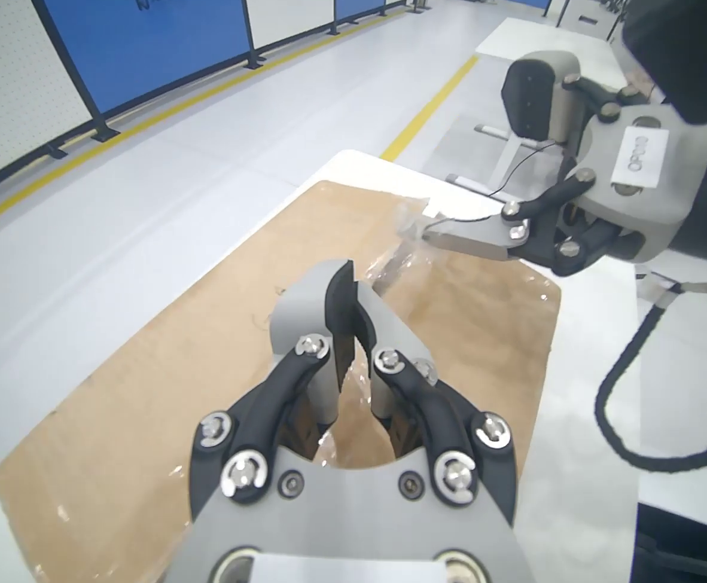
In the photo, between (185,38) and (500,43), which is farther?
(185,38)

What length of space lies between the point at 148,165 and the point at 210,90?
3.430ft

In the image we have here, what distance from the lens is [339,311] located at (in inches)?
4.25

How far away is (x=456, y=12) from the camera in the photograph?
13.237 ft

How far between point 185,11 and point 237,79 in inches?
22.19

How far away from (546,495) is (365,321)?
32.5cm

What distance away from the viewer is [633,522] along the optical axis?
26.4 centimetres

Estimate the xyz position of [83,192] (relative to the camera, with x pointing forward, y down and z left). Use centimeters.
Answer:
(140.2, -52.0, 142.2)

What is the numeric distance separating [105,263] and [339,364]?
1479mm

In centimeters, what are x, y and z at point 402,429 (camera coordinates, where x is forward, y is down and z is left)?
(8.4, 4.1, -1.4)

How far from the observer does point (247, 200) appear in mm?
1420

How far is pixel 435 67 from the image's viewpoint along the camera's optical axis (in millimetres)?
2612

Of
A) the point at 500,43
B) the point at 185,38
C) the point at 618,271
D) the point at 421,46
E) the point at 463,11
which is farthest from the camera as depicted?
the point at 463,11

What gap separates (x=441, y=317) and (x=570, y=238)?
8.9 centimetres

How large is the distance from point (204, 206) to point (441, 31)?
3941mm

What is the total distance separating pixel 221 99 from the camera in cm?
205.4

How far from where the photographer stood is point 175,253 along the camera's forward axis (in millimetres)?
1203

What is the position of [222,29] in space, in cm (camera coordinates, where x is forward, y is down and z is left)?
(205.9, -205.5, 103.1)

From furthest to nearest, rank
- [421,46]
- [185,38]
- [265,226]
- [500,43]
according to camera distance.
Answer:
[421,46] > [185,38] > [500,43] > [265,226]

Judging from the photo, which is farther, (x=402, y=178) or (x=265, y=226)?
(x=402, y=178)

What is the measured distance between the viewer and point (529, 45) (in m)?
1.14

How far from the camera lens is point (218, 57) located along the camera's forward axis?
84.32 inches
